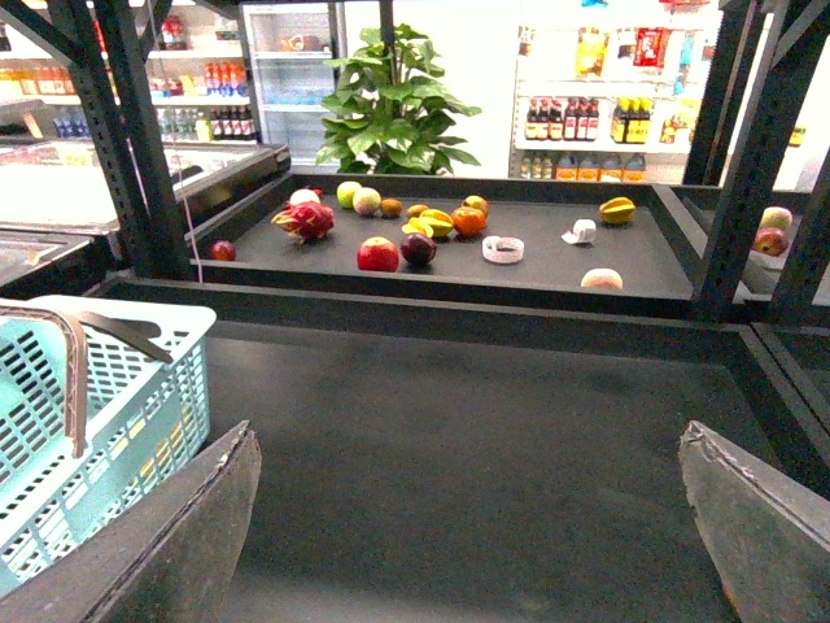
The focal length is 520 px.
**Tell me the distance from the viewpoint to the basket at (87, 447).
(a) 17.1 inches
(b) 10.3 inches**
a

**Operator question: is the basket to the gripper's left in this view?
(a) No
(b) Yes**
b

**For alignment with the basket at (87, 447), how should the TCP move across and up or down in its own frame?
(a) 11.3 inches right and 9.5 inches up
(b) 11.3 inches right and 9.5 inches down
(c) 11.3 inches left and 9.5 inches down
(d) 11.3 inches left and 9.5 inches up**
c

